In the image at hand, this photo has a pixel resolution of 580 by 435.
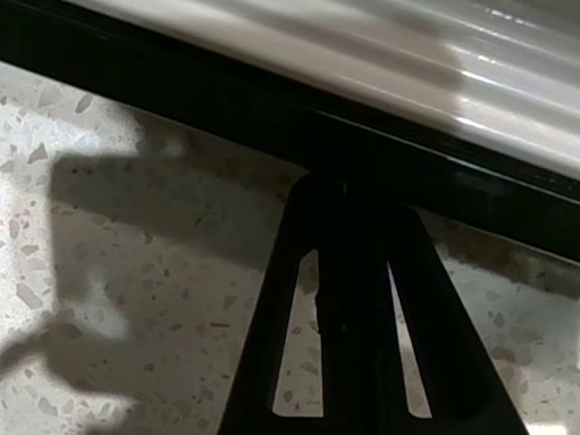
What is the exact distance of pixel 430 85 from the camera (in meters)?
0.088

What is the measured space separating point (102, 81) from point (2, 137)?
0.080 meters

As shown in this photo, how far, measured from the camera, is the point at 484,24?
87 millimetres

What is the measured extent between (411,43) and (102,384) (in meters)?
0.115

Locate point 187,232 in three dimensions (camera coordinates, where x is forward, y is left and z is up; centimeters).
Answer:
(16.1, 2.2, -0.3)

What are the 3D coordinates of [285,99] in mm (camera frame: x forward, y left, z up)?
(88, 1, 14)

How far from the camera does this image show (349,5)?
0.088 meters

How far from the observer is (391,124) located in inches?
3.51

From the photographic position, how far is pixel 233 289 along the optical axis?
163 mm

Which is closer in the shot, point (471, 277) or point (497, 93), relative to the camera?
point (497, 93)

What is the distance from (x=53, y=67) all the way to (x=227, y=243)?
0.076 m

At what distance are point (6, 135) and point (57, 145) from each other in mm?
11

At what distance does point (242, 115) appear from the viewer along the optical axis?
0.293 feet

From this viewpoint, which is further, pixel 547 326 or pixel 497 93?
pixel 547 326

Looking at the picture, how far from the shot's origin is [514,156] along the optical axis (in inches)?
3.51

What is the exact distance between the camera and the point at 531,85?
0.088 metres

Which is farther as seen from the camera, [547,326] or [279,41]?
[547,326]

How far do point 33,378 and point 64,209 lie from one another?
0.041 m

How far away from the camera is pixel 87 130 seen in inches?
6.21

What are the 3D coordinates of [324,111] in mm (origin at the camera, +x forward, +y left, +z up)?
(88, -4, 13)

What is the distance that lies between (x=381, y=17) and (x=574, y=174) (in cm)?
3.0
